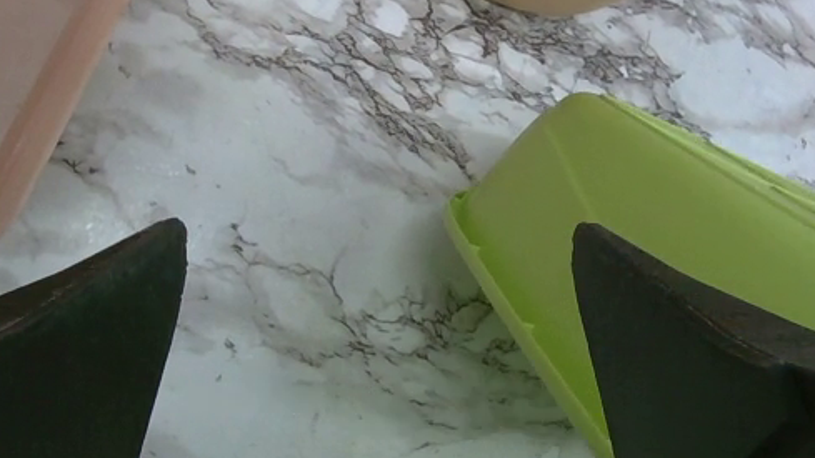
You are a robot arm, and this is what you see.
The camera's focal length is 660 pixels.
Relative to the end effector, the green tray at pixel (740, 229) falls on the right.
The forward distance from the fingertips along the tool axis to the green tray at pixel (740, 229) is 3 cm.
